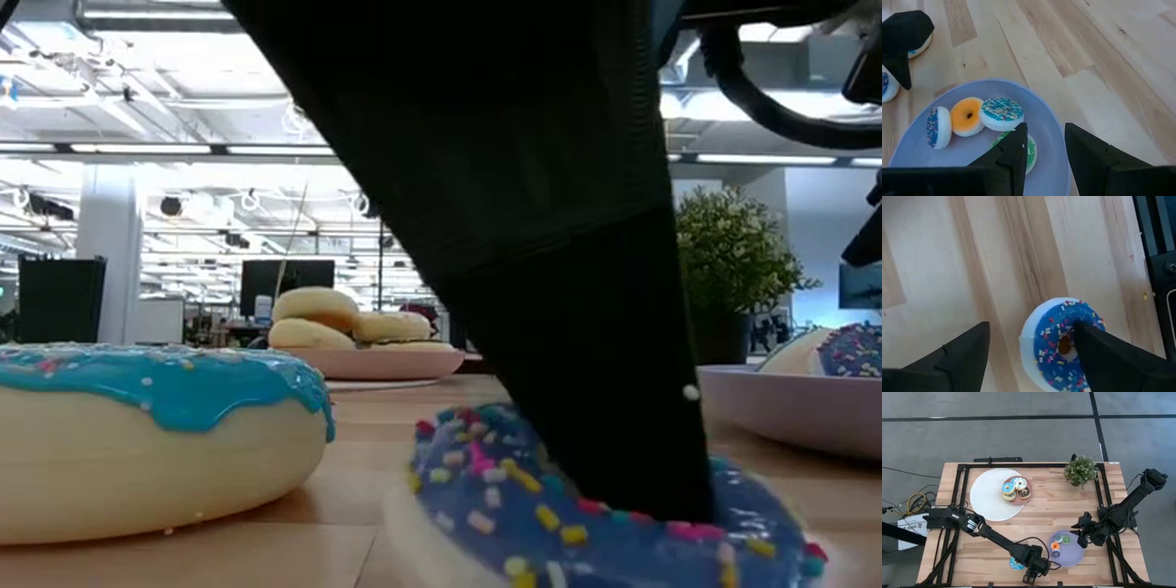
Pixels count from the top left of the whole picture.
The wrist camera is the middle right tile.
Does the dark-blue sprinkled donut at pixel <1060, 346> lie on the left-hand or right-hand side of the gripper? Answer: right
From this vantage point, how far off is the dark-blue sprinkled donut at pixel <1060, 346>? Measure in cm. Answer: 9.9 cm
